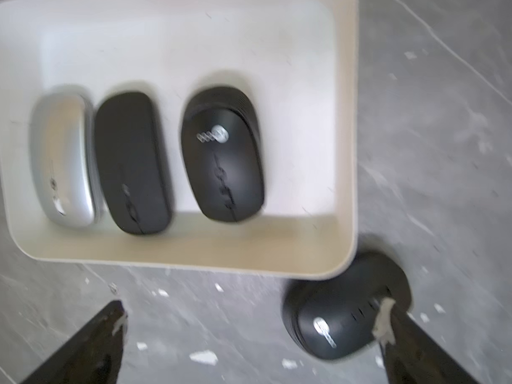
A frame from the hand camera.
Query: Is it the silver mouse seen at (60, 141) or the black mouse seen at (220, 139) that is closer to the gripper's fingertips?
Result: black mouse
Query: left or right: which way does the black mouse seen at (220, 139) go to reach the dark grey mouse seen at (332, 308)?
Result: right
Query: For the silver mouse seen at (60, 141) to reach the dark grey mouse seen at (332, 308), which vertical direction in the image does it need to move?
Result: down
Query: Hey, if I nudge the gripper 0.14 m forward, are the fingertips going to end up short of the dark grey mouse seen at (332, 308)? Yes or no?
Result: No
